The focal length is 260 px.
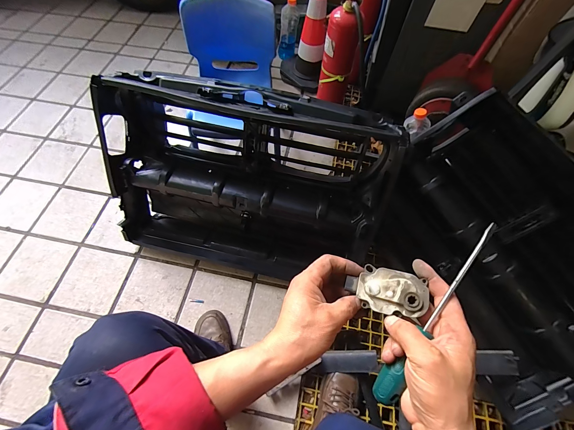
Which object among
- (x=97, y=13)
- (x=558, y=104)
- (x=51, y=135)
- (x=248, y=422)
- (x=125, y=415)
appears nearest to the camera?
(x=125, y=415)

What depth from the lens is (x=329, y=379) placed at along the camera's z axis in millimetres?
743

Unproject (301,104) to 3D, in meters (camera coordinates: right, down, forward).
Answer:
(0.037, -0.283, 0.671)

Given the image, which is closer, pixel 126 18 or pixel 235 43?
pixel 235 43

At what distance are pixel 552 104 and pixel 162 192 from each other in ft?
4.140

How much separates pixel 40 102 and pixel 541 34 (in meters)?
2.088

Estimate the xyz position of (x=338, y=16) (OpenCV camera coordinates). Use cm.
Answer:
(19.2, -74.2, 97.7)

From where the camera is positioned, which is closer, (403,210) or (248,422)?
(248,422)

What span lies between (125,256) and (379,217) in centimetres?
86.6

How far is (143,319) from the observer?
377mm

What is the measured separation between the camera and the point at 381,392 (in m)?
0.297

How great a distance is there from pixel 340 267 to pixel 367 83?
3.728 feet

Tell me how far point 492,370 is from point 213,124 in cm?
108.5

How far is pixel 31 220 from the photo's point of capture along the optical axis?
1063 mm

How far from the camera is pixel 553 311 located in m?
0.709

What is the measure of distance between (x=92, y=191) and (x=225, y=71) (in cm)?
73.9

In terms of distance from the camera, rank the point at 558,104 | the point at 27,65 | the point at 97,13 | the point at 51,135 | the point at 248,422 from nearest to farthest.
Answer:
1. the point at 248,422
2. the point at 558,104
3. the point at 51,135
4. the point at 27,65
5. the point at 97,13

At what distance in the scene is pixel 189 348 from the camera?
1.401 feet

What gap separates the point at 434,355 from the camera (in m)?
0.250

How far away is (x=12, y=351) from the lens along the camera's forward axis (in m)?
0.815

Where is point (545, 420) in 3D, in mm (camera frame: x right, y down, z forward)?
(658, 522, 665)

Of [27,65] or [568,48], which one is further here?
[27,65]

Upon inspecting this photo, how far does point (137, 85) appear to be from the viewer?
0.613 meters
